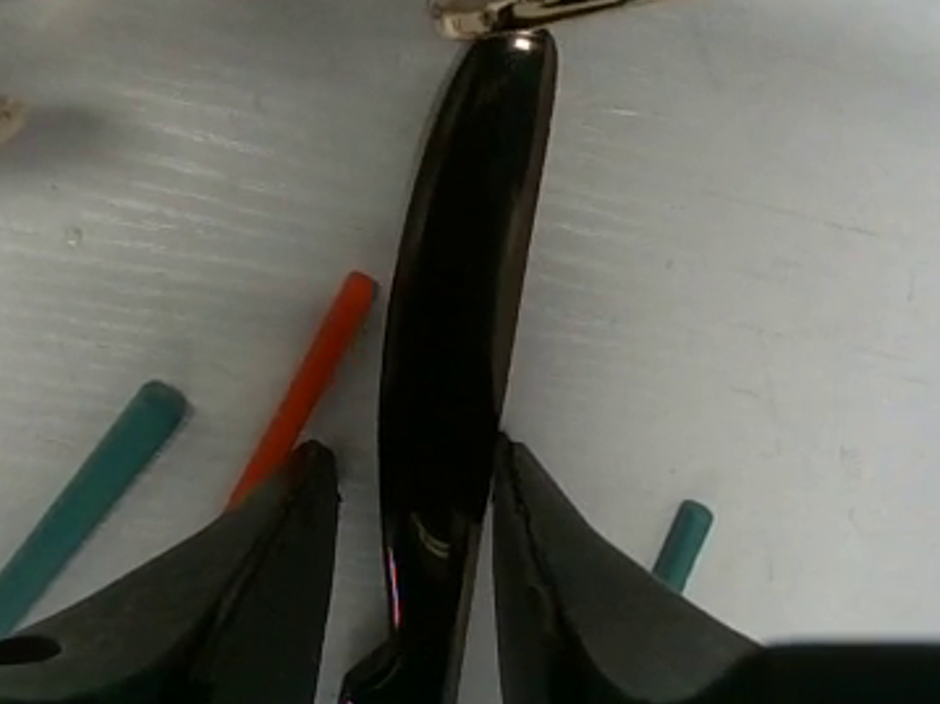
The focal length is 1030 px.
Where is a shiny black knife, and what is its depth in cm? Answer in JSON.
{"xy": [464, 247], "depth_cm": 13.1}
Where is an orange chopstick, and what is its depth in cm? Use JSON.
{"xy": [346, 310], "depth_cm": 13.7}
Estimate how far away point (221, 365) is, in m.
0.141
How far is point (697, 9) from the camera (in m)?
0.126
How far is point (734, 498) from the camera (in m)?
0.153
